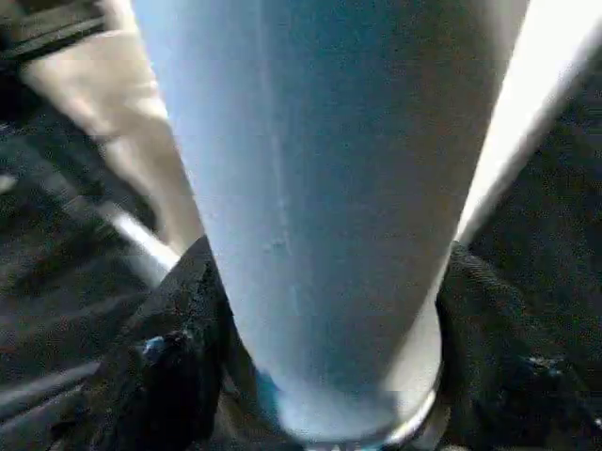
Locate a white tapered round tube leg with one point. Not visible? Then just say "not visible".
310,188
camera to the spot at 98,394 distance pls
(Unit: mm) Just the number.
57
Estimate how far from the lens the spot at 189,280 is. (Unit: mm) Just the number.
78
